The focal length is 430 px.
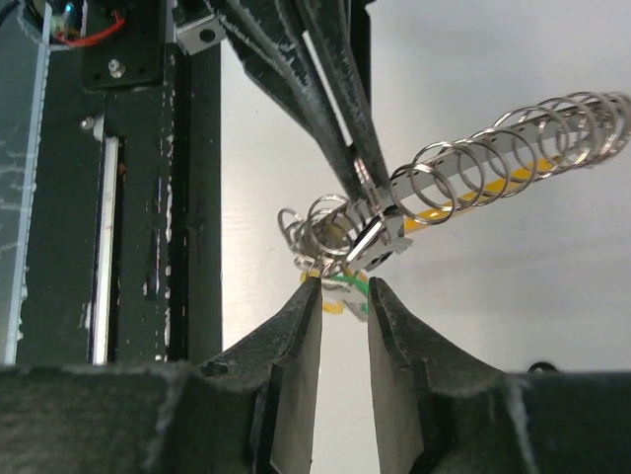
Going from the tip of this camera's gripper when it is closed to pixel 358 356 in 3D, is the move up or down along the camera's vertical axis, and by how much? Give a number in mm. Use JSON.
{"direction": "down", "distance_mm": 68}

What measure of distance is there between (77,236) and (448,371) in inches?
14.04

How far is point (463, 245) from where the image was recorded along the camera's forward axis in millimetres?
307

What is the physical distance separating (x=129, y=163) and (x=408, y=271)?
0.246m

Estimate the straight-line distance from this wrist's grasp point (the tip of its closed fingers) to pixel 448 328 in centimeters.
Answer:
17.6

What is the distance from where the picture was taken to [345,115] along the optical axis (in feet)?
0.384

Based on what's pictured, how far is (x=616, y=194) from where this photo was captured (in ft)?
0.977

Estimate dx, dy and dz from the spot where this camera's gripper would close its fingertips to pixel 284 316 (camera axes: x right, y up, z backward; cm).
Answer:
(-1.8, -0.3, 4.2)

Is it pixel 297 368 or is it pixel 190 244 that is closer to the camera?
pixel 297 368

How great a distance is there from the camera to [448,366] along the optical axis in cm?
7.3

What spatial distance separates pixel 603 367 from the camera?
27.3cm

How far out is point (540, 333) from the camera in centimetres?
28.5

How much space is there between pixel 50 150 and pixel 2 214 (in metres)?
0.065

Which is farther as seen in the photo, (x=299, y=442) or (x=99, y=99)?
(x=99, y=99)

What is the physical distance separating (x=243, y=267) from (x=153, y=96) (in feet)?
0.571

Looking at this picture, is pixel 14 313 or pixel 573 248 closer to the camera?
pixel 573 248

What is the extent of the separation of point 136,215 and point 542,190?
1.050ft

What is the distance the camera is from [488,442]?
0.033m

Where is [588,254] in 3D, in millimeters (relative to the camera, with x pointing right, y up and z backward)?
(198, -13, -291)

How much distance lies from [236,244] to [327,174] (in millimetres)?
91

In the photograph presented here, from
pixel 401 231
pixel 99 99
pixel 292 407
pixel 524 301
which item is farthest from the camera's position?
pixel 99 99

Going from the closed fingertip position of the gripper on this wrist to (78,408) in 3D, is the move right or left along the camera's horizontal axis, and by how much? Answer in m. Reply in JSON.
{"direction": "left", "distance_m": 0.028}

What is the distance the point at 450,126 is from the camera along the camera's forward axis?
33.1 centimetres

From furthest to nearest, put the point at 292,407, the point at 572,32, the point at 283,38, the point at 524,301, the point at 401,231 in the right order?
the point at 572,32 → the point at 524,301 → the point at 401,231 → the point at 283,38 → the point at 292,407

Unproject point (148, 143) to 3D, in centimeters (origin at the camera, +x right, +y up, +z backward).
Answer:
(-14.0, 7.8, -36.8)

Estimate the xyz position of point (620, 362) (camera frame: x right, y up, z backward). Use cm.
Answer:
(20.9, -8.6, -27.2)

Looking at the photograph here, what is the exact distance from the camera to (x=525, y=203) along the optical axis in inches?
12.09
